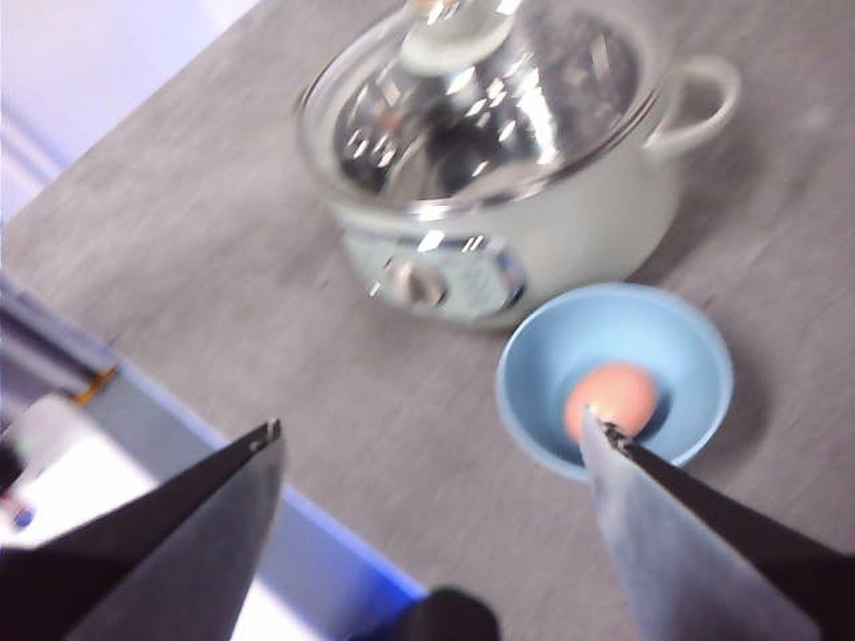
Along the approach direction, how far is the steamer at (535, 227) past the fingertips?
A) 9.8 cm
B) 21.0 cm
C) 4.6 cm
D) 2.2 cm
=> B)
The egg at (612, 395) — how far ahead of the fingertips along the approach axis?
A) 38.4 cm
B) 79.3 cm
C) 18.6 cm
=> C)
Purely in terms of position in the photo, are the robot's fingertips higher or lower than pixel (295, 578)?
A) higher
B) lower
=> A)
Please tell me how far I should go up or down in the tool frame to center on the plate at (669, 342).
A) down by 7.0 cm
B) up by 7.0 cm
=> A)
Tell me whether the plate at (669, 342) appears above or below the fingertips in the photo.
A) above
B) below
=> A)
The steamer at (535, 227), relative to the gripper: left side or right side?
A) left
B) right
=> B)
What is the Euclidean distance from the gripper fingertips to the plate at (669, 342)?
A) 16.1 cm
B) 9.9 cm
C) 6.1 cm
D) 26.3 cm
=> D)
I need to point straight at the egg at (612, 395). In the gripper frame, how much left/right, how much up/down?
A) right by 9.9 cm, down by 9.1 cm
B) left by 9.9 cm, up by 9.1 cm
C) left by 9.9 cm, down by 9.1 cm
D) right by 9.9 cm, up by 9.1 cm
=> A)
